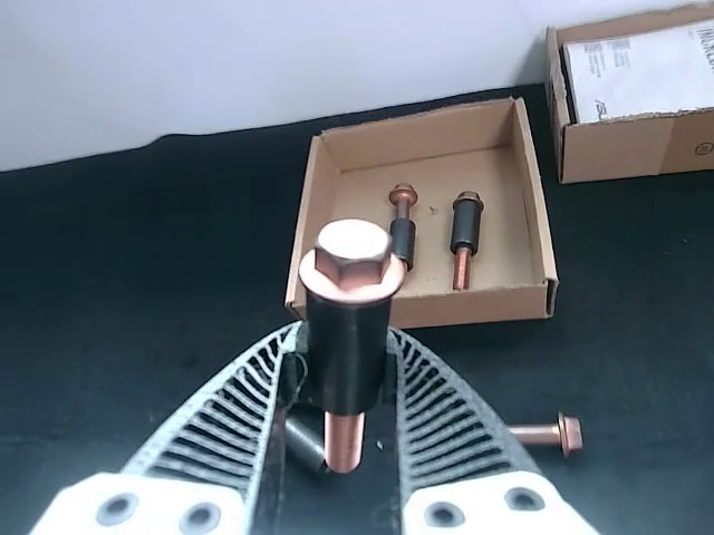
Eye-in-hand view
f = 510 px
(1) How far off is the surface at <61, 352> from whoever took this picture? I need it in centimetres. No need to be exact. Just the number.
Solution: 39
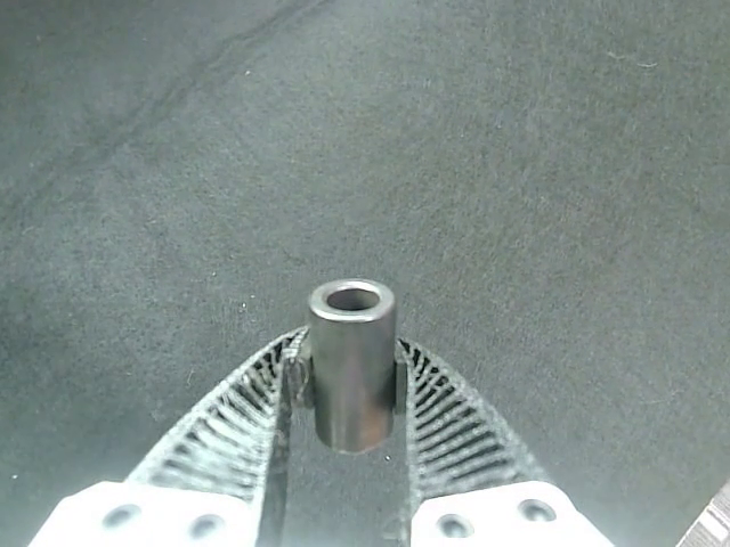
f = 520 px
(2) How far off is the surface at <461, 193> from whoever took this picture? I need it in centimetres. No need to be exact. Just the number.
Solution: 25
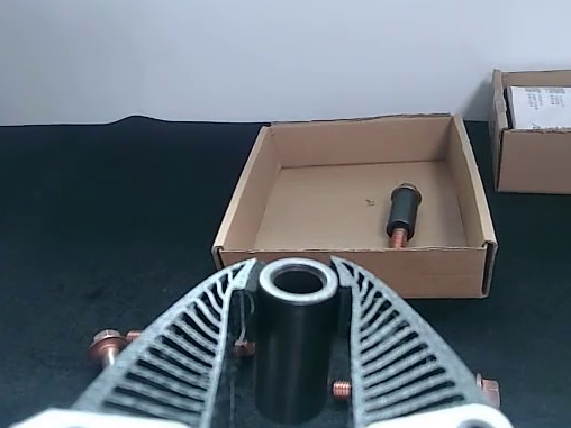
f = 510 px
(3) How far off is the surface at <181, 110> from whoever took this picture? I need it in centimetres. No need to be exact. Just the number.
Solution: 52
